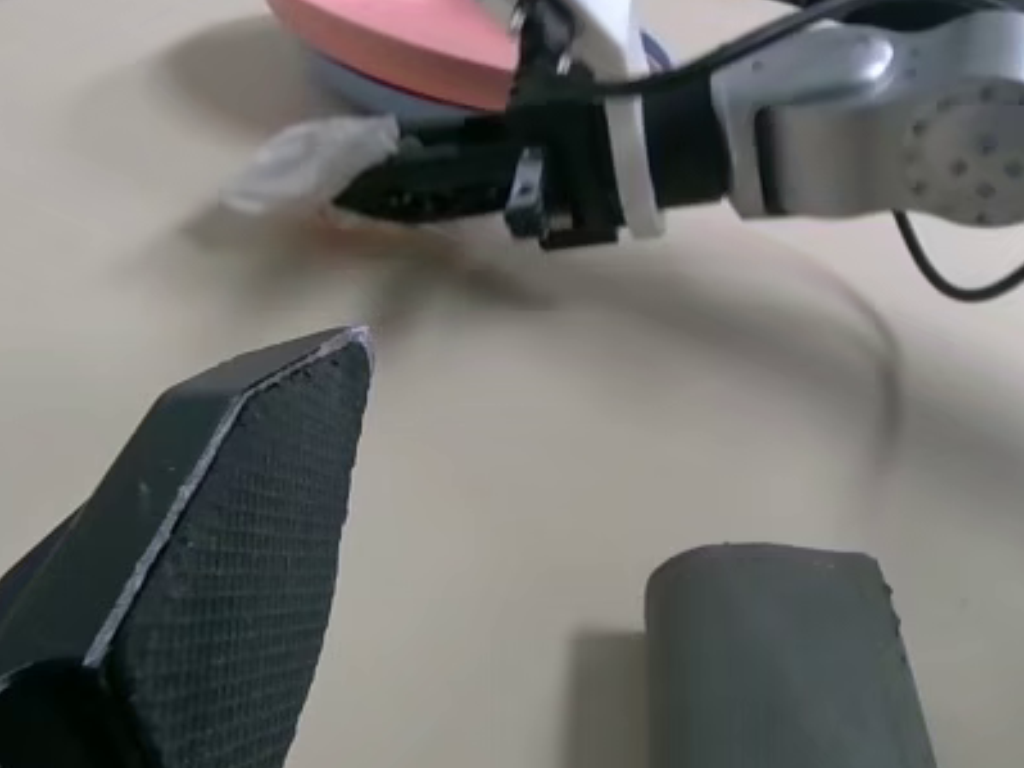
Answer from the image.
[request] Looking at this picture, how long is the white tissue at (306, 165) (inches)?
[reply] Estimated 2.2 in.
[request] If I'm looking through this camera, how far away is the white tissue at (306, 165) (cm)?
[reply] 33.6 cm or so.
